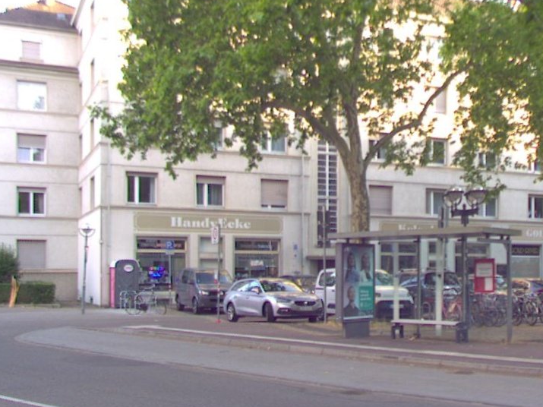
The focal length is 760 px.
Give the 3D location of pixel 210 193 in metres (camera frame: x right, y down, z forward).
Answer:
(-3.11, -0.49, 40.44)

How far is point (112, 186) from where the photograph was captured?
3812cm

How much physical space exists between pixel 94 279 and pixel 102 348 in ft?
71.4

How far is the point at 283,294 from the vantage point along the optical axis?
23.5 metres

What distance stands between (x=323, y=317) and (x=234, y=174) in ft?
62.5

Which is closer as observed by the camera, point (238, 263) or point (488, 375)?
point (488, 375)

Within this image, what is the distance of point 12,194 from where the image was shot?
45.1 meters

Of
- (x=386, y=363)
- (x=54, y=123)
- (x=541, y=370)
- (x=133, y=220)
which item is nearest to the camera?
(x=541, y=370)

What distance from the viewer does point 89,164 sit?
4163 centimetres

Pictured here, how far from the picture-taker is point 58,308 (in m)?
36.7

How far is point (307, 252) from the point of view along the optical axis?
41485 millimetres

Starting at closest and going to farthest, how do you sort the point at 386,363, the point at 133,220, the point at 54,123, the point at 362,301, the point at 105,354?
the point at 386,363, the point at 105,354, the point at 362,301, the point at 133,220, the point at 54,123

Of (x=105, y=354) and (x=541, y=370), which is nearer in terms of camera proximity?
(x=541, y=370)

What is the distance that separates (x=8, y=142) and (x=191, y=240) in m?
13.6

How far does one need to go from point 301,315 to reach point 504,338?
23.4 ft

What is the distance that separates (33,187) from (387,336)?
3179 cm

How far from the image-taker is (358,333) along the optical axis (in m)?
18.2

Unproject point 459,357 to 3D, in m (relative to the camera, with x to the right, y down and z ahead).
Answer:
(3.64, 2.88, 14.19)

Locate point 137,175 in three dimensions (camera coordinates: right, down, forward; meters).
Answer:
(-6.61, -1.33, 38.79)

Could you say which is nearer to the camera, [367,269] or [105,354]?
[105,354]

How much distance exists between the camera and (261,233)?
40.5m

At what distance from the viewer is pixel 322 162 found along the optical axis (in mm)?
42581

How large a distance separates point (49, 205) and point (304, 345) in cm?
3221
